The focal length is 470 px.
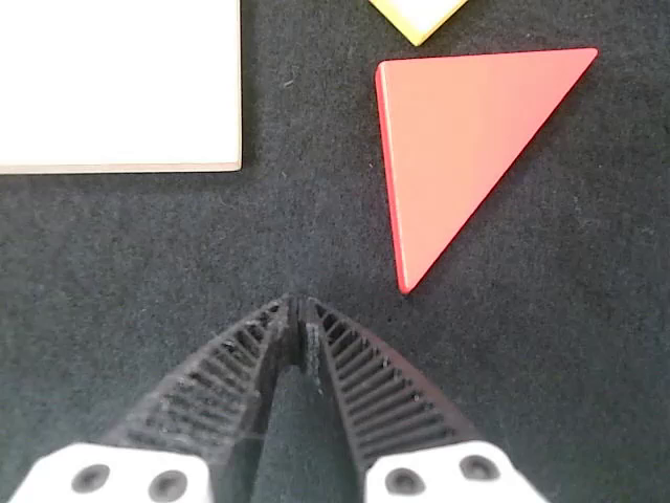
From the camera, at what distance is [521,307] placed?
0.537 ft

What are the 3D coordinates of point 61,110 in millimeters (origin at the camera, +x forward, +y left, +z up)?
(152, 85, 42)

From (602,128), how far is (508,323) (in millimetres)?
79

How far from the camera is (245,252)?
15.7 cm

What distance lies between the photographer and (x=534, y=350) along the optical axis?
16.2cm

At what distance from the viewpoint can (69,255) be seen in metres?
0.152

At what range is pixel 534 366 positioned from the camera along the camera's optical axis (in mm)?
162

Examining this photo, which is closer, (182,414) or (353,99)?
(182,414)

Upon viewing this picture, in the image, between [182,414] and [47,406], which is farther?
[47,406]

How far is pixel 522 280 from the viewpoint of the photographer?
16.5 centimetres

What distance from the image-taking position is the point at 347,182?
162mm

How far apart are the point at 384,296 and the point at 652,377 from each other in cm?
9.7

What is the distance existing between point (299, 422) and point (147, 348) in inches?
2.10

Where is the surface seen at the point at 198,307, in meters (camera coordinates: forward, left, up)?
(0.153, 0.042, -0.021)

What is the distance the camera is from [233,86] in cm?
15.7

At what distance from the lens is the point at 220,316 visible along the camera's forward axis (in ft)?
0.503

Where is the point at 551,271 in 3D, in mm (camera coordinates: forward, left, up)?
(166, -77, -10)

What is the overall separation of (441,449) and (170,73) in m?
0.137

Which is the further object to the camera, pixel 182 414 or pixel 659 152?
pixel 659 152

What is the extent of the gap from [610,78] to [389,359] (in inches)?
5.61

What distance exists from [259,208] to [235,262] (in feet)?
0.065

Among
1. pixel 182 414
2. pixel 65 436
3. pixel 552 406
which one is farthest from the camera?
pixel 552 406

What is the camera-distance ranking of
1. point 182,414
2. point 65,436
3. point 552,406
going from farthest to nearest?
point 552,406 > point 65,436 > point 182,414
